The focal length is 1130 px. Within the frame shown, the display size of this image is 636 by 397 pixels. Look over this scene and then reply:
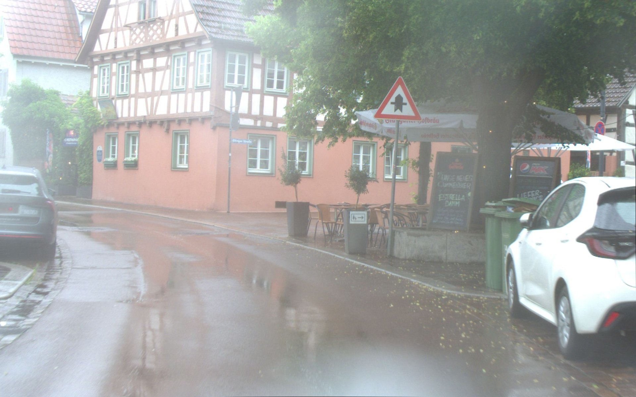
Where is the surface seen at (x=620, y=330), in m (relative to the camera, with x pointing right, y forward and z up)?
(2.32, 8.64, -1.03)

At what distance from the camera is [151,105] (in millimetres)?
39347

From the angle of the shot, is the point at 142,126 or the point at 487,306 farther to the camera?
the point at 142,126

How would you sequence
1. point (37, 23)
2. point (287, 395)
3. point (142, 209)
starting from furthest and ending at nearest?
point (37, 23)
point (142, 209)
point (287, 395)

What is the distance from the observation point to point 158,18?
3861 cm

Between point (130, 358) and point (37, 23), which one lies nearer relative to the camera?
point (130, 358)

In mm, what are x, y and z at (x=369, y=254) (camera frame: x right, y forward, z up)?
(924, 19506, -1019)

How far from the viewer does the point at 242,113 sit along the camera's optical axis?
3587cm

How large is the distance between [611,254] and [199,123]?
28.8 metres

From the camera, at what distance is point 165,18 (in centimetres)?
3802

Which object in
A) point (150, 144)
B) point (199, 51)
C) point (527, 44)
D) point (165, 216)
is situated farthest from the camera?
point (150, 144)

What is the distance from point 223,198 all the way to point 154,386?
27.6 metres

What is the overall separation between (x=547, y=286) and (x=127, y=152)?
106 ft

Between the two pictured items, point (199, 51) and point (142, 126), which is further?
point (142, 126)

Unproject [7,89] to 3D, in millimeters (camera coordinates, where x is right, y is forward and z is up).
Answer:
(-13753, 50611, 4669)

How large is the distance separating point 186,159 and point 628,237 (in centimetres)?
2985

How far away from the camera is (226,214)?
33.5 metres

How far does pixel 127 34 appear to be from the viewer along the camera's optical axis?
133 ft

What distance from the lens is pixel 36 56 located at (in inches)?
1923

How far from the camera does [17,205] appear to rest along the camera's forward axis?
17.3m

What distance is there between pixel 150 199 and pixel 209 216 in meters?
7.90

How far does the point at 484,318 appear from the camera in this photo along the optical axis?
38.4 feet

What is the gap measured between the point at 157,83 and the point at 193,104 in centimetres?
258
